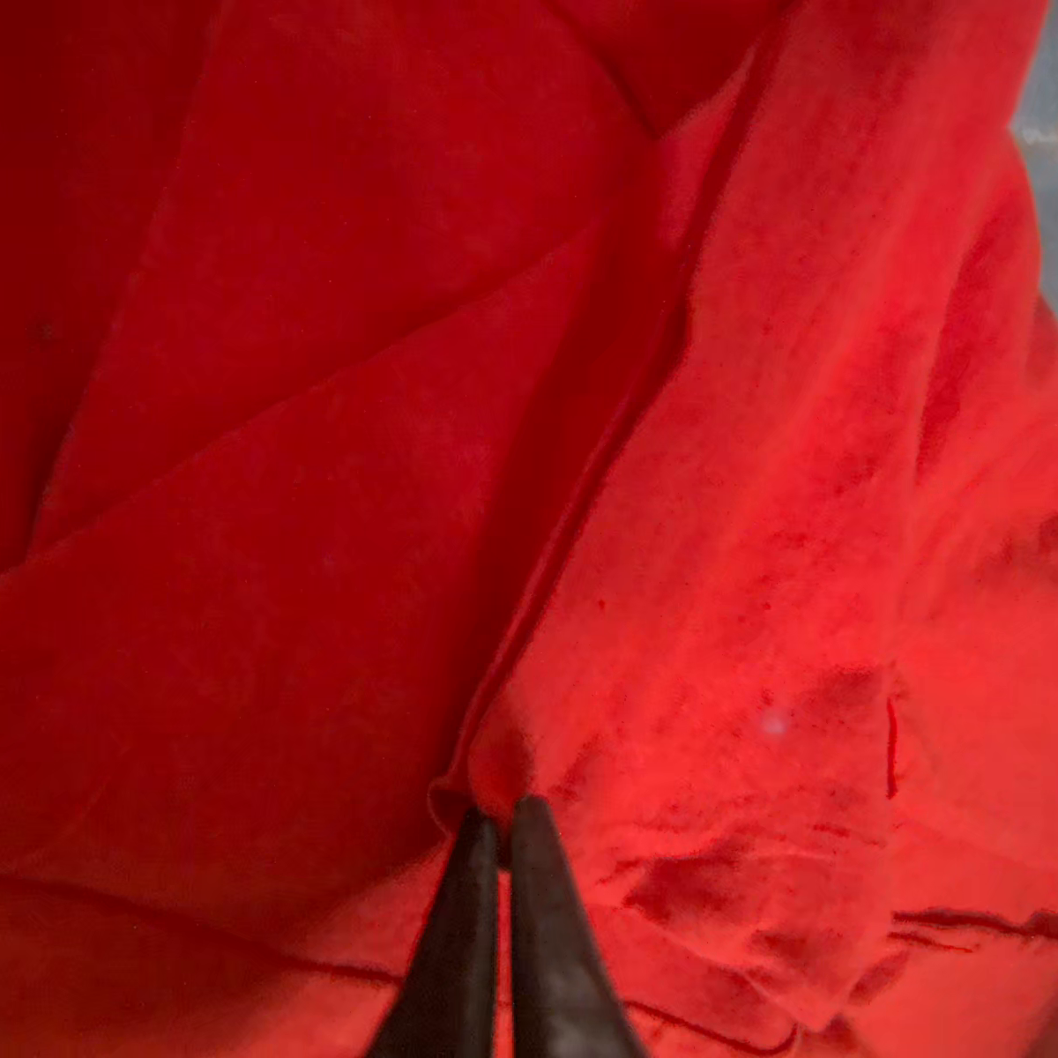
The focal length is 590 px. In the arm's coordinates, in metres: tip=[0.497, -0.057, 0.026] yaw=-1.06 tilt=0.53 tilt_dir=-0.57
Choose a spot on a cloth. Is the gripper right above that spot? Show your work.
Cloth: at (331, 416)
Spot straight below the gripper: (493, 838)
Offset right in the image ~ -0.021 m
Offset up in the image ~ 0.063 m
Image right, in the arm's axes = (cos(yaw), sin(yaw)) = (cos(-1.06), sin(-1.06)) = (0.489, -0.872)
Image up, in the arm's axes = (-sin(yaw), cos(yaw)) = (0.872, 0.489)
Move = offset right * image right + offset up * image up = -0.021 * (0.489, -0.872) + 0.063 * (0.872, 0.489) = (0.045, 0.049) m
Goal = tip + move = (0.497, -0.057) + (0.045, 0.049) = (0.542, -0.008) m
Distance to move = sqrt(0.045**2 + 0.049**2) = 0.067 m
Lined up (within 0.02 m)? 0.067 >= 0.02, so no
